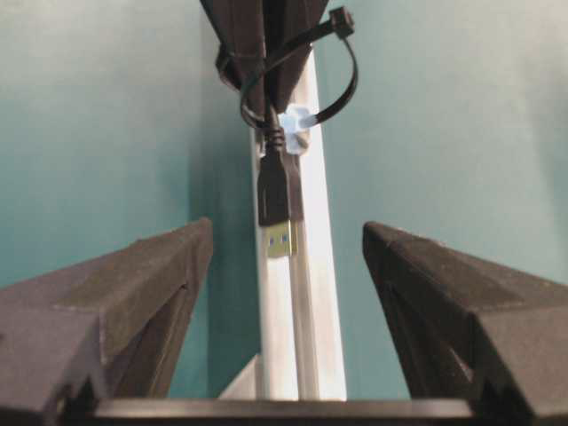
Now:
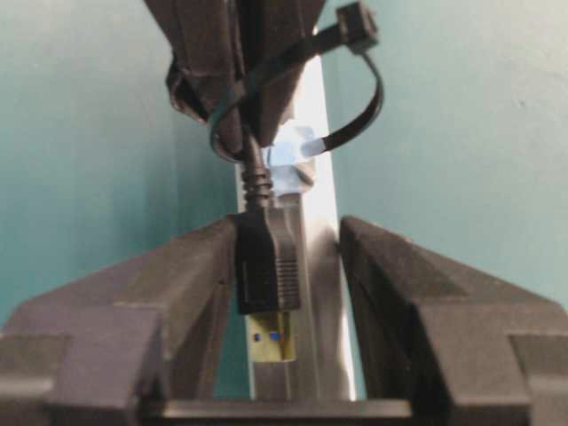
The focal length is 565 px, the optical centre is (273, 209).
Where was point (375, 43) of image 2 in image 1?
[352, 32]
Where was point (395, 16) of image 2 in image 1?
[372, 40]
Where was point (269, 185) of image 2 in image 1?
[282, 137]
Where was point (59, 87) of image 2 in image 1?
[118, 83]
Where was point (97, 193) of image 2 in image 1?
[145, 161]
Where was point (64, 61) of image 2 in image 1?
[121, 65]
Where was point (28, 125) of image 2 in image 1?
[93, 110]
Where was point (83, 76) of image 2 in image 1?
[136, 76]
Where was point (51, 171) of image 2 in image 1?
[110, 144]
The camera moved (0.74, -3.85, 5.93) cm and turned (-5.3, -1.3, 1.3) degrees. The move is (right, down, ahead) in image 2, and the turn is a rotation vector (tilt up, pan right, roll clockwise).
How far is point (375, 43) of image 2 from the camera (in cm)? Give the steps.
Match in image 1: (352, 32)
Lens distortion: small
Corrected for the turn = (352, 32) rotated by (5.3, 1.3, -1.3) degrees = (363, -30)
Shift in y = -30 − 43 = -73 px
Pixels from centre = -30 − 209 = -239 px
Depth = (focal length × move down − pixels from centre × move ahead) ÷ shift = (565 × (-3.85) − (-239) × 5.93) ÷ (-73) = (-2175.25 − (-1417.27)) ÷ (-73) = -757.98 ÷ (-73) = 10.4 cm
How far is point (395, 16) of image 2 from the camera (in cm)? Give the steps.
Match in image 1: (372, 40)
Lens distortion: small
Corrected for the turn = (372, 40) rotated by (5.3, 1.3, -1.3) degrees = (384, -22)
Shift in y = -22 − 16 = -38 px
Pixels from centre = -22 − 209 = -231 px
Depth = (focal length × move down − pixels from centre × move ahead) ÷ shift = (565 × (-3.85) − (-231) × 5.93) ÷ (-38) = (-2175.25 − (-1369.83)) ÷ (-38) = -805.42 ÷ (-38) = 21.2 cm
